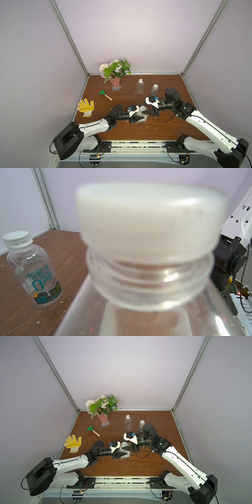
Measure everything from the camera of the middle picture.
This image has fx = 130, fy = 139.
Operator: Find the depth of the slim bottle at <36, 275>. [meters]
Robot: The camera is 0.26 meters from the slim bottle at <36, 275>.
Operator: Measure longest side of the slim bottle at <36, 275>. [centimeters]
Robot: 16 centimeters end to end.
